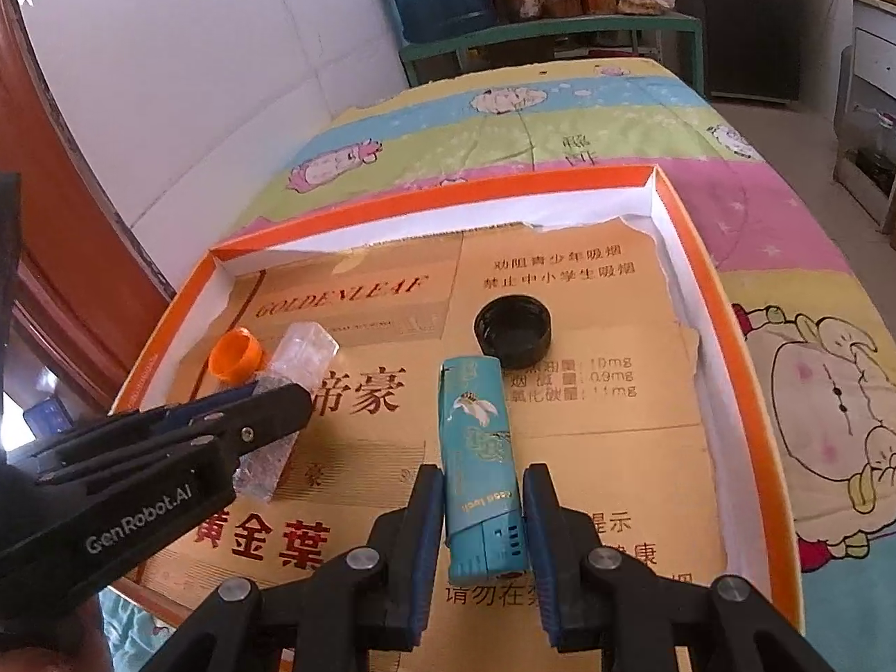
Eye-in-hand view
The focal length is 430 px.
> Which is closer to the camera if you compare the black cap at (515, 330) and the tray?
The tray.
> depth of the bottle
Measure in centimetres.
Around 17.1 cm.
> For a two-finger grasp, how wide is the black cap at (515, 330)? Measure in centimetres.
Around 3.0 cm.
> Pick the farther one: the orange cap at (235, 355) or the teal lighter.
The orange cap.
